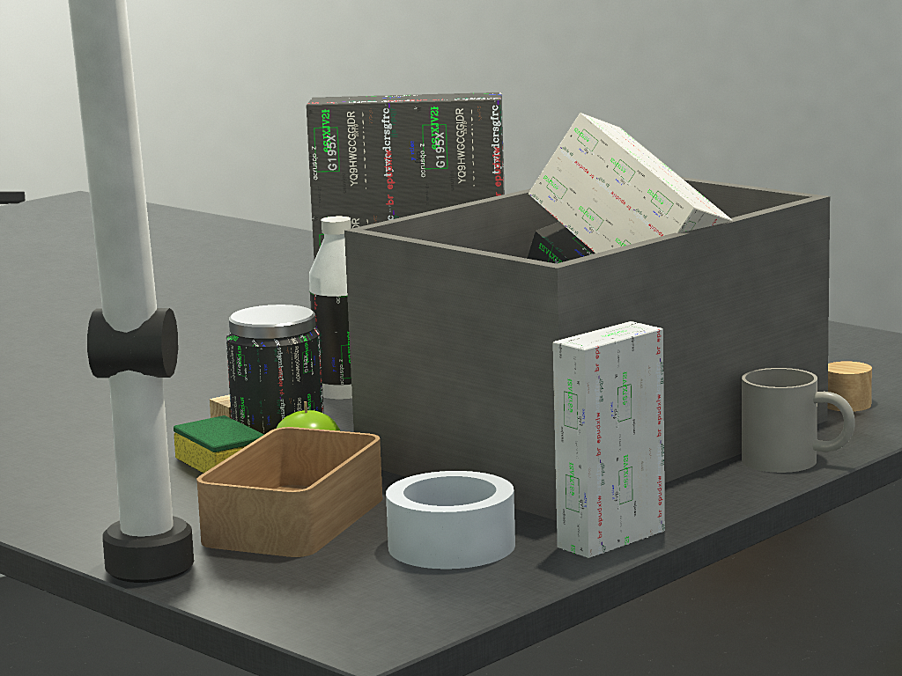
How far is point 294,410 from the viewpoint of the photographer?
1999 millimetres

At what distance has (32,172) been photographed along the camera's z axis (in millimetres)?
4144

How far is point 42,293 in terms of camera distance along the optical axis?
8.827 ft

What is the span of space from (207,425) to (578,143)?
43.5 cm

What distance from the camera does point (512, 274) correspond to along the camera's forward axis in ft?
5.816

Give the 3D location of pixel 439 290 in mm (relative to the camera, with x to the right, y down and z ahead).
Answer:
(-10, -41, 1840)

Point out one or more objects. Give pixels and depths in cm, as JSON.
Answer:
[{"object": "box", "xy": [617, 189], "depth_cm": 189.9}, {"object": "cylinder", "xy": [851, 384], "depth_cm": 206.6}]

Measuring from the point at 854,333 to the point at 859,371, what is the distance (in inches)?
11.73

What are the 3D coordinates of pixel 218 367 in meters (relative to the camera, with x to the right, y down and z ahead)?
(-0.253, 0.032, 2.313)

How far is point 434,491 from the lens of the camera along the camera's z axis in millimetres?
1767

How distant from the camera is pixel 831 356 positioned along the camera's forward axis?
227.0 cm

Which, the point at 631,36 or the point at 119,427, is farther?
the point at 631,36

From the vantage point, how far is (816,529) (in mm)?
4379

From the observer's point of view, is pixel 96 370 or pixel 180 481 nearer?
pixel 96 370

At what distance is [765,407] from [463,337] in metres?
0.281

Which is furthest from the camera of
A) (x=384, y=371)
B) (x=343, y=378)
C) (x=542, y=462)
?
(x=343, y=378)

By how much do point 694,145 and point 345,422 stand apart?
10.350 ft

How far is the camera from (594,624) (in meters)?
3.924
